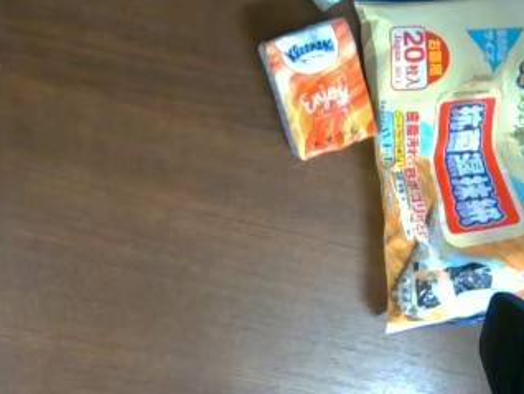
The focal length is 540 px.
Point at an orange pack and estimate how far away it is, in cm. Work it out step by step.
Pixel: (312, 63)
Edge pixels: (301, 30), (339, 147)
Size in the image = √((339 − 301)² + (147 − 30)²) = 123 px
Real size ≈ 7.4 cm
Depth = focal length × real size ÷ size in the image = 540 × 7.4 ÷ 123 = 32.5 cm
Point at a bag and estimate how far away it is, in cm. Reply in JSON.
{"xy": [465, 48], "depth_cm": 31.9}
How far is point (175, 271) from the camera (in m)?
0.345
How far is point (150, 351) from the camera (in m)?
0.347
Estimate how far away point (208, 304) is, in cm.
34.9
